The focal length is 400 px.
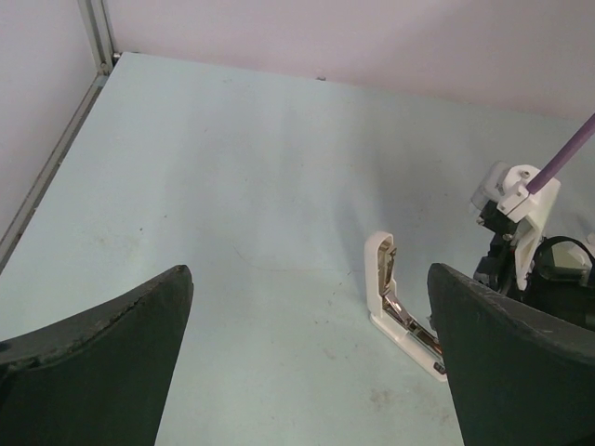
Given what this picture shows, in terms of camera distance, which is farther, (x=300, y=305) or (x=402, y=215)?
(x=402, y=215)

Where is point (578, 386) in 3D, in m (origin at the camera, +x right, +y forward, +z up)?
(0.046, 0.063, -0.027)

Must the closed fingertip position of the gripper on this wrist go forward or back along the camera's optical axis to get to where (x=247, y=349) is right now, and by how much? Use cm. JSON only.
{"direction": "forward", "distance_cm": 25.3}

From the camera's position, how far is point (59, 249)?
0.443m

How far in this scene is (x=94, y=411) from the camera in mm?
85

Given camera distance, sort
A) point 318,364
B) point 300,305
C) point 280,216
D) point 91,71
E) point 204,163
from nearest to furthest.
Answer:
1. point 318,364
2. point 300,305
3. point 280,216
4. point 204,163
5. point 91,71

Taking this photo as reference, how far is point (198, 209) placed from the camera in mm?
501

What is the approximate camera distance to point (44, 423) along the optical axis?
6.9 cm

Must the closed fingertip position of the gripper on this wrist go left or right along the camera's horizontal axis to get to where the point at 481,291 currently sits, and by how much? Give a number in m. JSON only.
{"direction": "right", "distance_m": 0.046}

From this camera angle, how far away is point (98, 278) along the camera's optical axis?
42.9cm

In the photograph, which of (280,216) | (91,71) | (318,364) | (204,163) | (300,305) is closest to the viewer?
(318,364)

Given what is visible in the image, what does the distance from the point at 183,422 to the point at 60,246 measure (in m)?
0.235

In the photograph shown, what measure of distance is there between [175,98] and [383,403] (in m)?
0.517

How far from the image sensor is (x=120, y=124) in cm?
57.2

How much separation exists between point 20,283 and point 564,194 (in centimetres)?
74.3

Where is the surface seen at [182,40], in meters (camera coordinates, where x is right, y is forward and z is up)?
(-0.191, 0.673, 0.305)

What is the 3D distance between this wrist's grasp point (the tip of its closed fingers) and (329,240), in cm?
35.1

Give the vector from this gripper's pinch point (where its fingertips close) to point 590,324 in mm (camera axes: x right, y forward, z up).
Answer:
(181, 93, -46)

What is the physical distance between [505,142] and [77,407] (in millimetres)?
744

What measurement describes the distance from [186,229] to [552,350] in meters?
0.447

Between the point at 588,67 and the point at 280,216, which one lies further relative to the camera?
the point at 588,67

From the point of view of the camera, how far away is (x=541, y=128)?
72.0cm

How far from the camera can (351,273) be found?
47.3cm

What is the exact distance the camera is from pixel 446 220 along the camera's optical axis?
54.6 centimetres

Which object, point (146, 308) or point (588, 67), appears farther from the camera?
point (588, 67)

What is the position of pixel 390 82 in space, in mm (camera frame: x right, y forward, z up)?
(169, 721, 257)

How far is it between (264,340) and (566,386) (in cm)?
36.6
